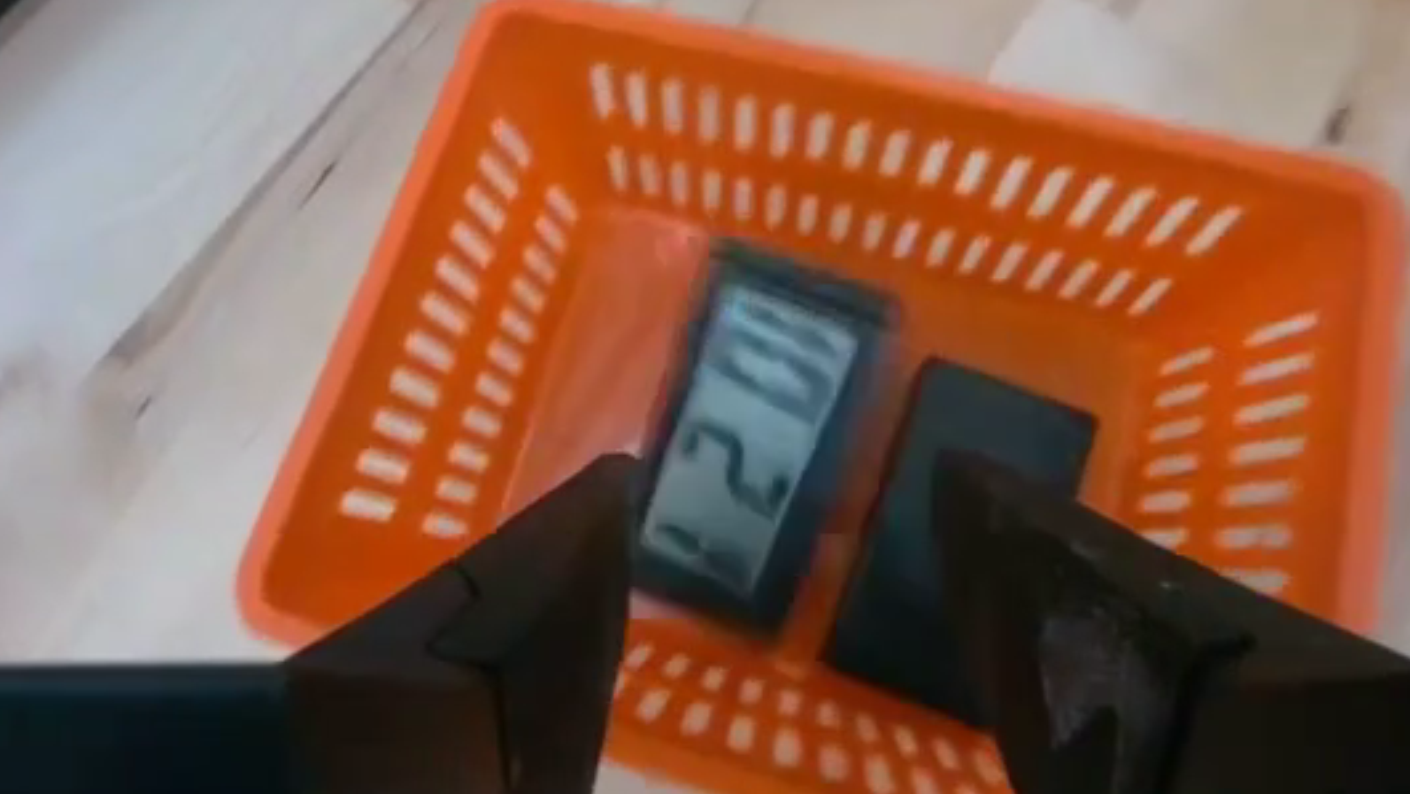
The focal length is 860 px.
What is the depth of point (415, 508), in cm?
15.6
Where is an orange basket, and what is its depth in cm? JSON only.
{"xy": [1137, 264], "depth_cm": 16.2}
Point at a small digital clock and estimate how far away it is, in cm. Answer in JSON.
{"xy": [789, 327], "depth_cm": 15.5}
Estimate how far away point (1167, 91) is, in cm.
20.1
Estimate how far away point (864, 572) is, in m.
0.155
